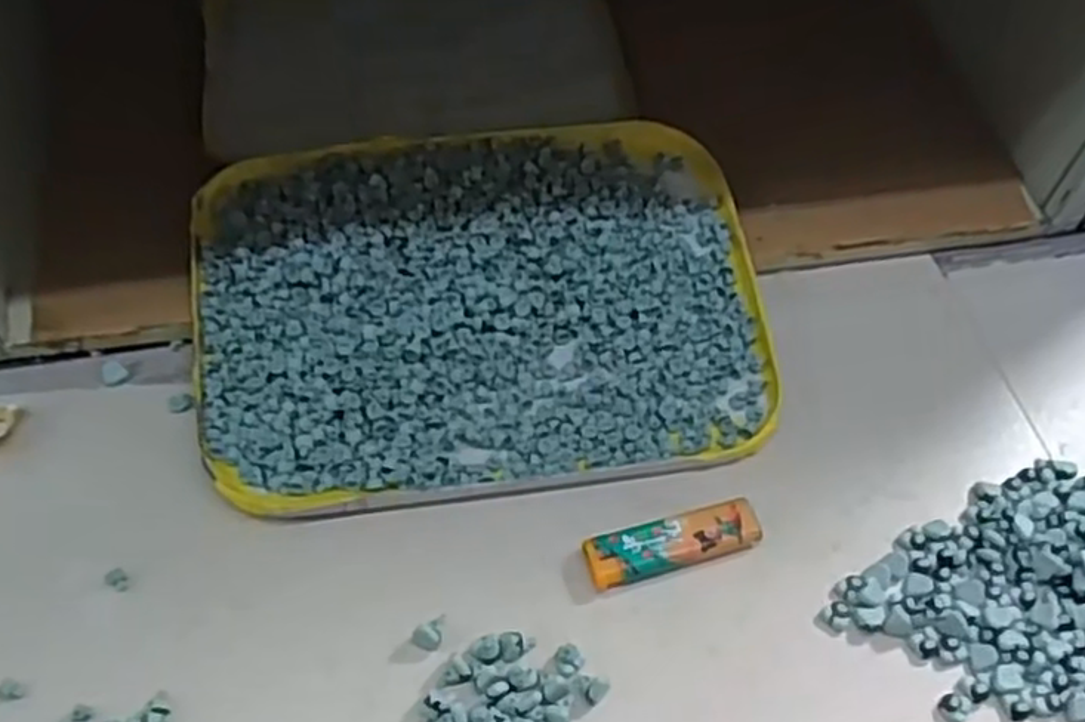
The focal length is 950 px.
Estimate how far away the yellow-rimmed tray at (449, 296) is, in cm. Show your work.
Edge pixels: (194, 348), (756, 278)
Actual size ≈ 28.1 cm
Apparent size = √((756 − 194)² + (348 − 278)²) = 566 px
Distance = focal length × actual size ÷ apparent size = 950 × 28.1 ÷ 566 = 47.2 cm
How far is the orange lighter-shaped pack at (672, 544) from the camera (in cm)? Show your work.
Edge pixels: (587, 568), (759, 522)
Actual size ≈ 7.9 cm
Apparent size = √((759 − 587)² + (568 − 522)²) = 178 px
Distance = focal length × actual size ÷ apparent size = 950 × 7.9 ÷ 178 = 42.2 cm
